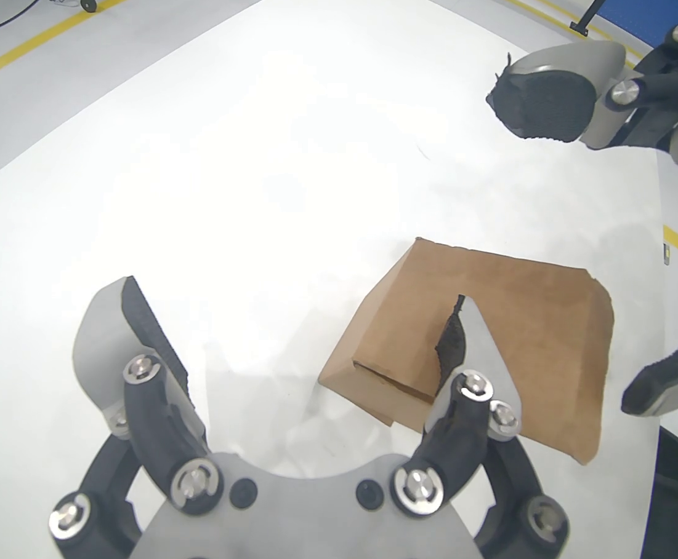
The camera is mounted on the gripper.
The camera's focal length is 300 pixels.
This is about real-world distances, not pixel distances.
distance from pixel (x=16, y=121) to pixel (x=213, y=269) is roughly 57.1 inches
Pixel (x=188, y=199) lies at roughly 9.2 inches from the camera.
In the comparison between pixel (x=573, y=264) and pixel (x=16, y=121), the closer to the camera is pixel (x=573, y=264).
